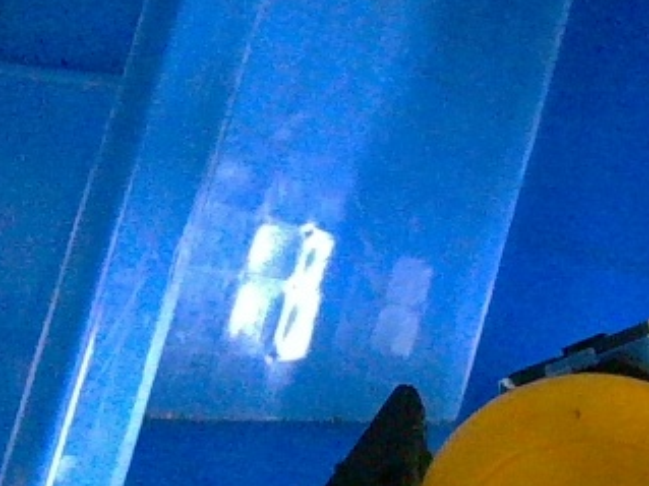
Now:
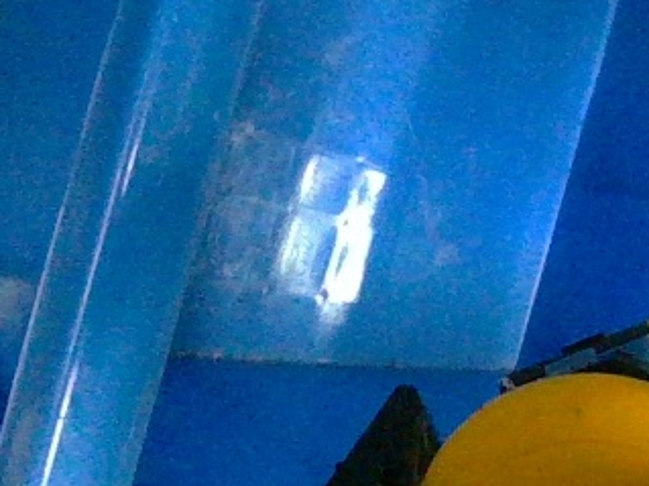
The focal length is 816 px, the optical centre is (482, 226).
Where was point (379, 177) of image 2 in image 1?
[326, 244]
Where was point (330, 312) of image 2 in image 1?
[279, 371]
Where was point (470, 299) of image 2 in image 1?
[414, 356]
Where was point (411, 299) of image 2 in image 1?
[357, 358]
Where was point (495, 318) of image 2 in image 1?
[437, 373]
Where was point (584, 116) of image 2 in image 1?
[521, 182]
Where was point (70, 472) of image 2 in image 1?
out of view
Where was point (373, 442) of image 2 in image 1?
on the gripper
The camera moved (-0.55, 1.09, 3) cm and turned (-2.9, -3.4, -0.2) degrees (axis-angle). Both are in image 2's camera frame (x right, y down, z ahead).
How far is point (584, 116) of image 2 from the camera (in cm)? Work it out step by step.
Match in image 1: (521, 182)
Lens distortion: small
Without the rotation = (521, 182) rotated by (2.9, 3.4, 0.2) degrees = (570, 140)
Shift in y = 140 - 116 = 24 px
Pixels from centre = 140 - 226 = -86 px
Depth = (focal length * move down - pixels from centre * move ahead) / shift = (816 * 1.09 - (-86) * 3) / 24 = (889.44 - (-258)) / 24 = 1147.44 / 24 = 47.8 cm
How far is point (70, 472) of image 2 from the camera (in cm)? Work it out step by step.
Match in image 1: out of view, so can't triangulate
Estimated depth ≈ 13.1 cm
